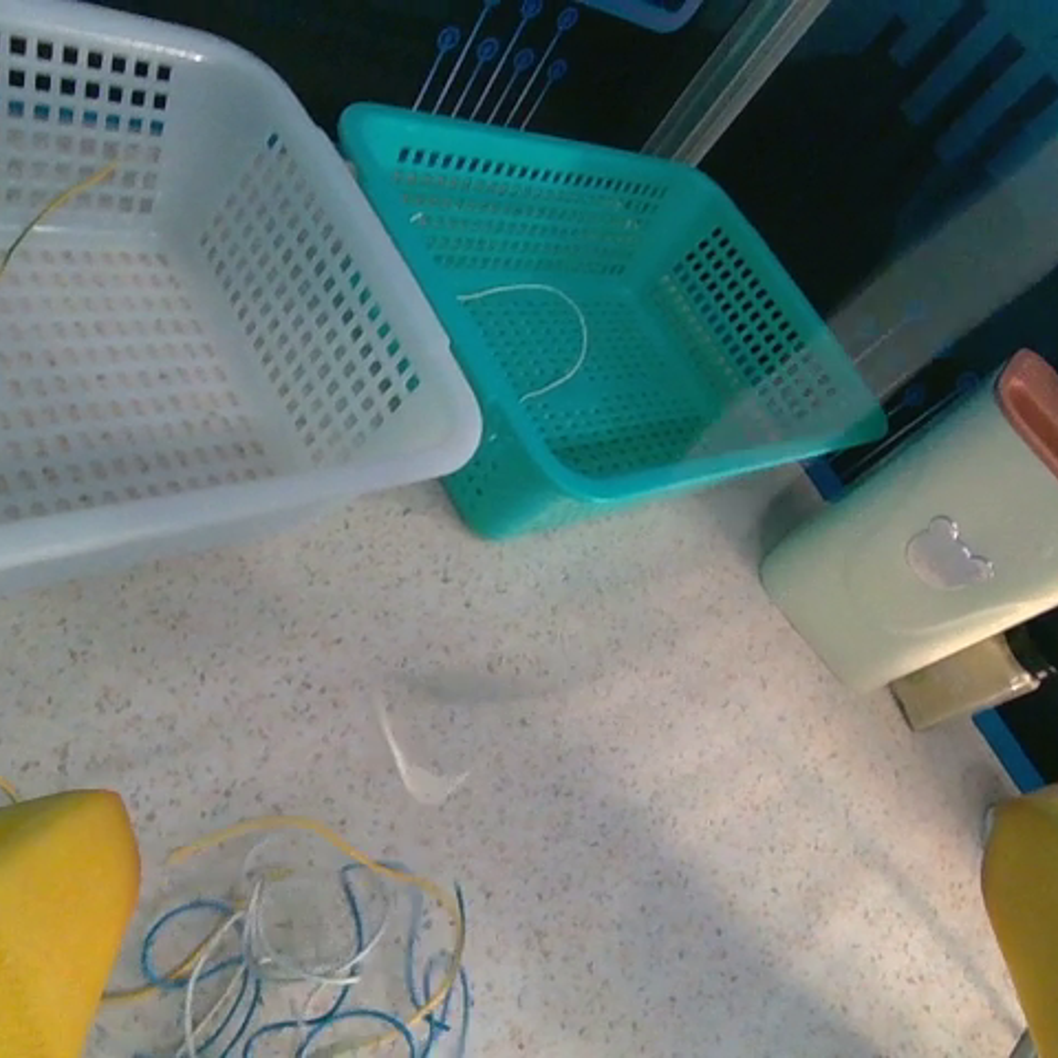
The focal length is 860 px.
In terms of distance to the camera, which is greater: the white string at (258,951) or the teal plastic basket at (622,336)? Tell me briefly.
The farther one is the teal plastic basket.
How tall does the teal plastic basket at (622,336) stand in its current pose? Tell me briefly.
It stands 106 millimeters high.
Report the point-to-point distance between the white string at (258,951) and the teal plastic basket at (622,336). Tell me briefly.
My estimate is 500 millimeters.
